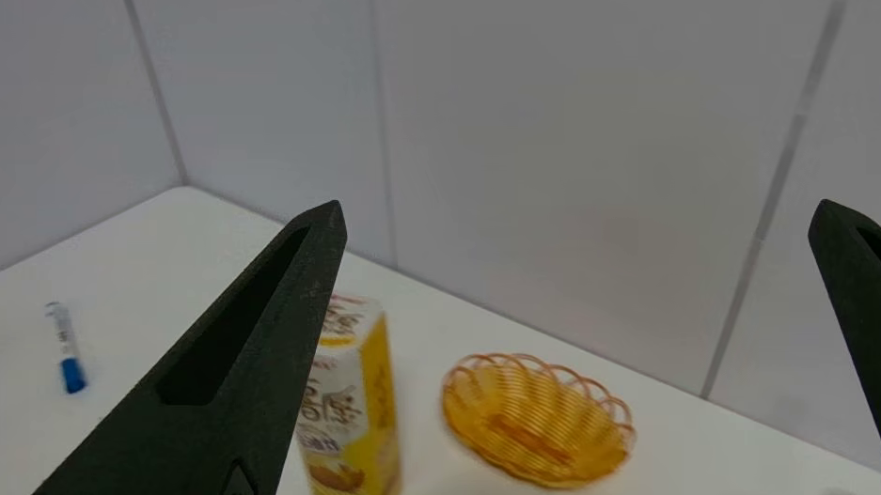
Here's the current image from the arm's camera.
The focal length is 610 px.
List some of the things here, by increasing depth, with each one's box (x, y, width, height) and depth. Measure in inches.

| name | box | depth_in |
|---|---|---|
| yellow woven basket | [442, 354, 193, 134] | 22.3 |
| blue and white marker | [45, 302, 42, 92] | 23.5 |

